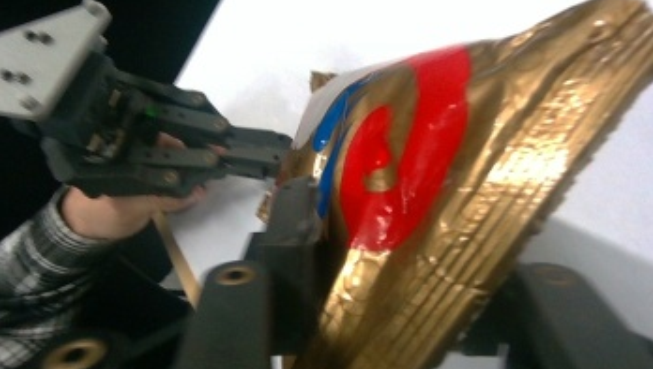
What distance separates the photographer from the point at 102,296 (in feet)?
1.26

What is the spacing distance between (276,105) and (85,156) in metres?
0.12

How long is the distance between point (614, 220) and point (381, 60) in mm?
133

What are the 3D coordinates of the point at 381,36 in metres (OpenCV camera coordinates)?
(0.030, -0.079, 0.218)

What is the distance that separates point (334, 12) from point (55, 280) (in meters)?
0.29

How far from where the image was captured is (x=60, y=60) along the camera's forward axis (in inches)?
7.50

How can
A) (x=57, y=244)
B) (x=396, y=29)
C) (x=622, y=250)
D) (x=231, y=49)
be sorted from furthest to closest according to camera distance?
(x=231, y=49)
(x=57, y=244)
(x=396, y=29)
(x=622, y=250)

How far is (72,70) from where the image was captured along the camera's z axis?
0.634 feet

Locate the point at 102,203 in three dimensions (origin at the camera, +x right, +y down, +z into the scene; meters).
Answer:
(-0.149, 0.012, 0.272)

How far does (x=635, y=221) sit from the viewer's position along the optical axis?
11.3 centimetres

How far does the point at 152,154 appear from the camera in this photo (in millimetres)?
223

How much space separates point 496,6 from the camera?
17.1cm

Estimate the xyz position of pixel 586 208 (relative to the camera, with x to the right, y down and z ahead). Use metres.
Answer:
(0.080, 0.007, 0.123)

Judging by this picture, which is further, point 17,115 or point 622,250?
point 17,115

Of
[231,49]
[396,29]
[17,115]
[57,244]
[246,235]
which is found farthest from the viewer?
[231,49]

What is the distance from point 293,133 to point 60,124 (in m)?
0.12

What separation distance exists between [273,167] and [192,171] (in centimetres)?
4.4

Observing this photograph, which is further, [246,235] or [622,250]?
[246,235]

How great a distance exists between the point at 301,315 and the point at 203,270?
209 millimetres

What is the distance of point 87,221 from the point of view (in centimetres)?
28.7

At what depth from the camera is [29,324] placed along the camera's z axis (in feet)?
1.10

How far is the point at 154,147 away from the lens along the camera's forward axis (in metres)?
0.23

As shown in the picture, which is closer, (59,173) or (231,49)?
(59,173)
